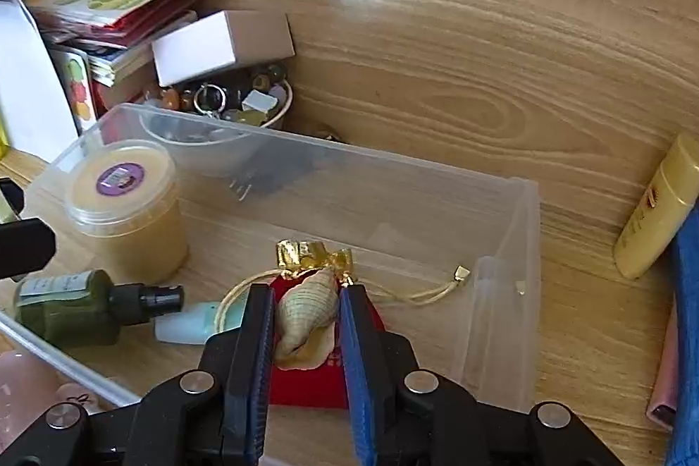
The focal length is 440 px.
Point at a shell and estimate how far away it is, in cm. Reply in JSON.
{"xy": [307, 307], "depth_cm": 11.9}
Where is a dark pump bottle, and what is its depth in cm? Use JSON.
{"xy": [72, 310], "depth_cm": 19.1}
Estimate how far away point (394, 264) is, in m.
0.254
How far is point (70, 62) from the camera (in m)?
0.261
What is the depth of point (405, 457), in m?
0.066
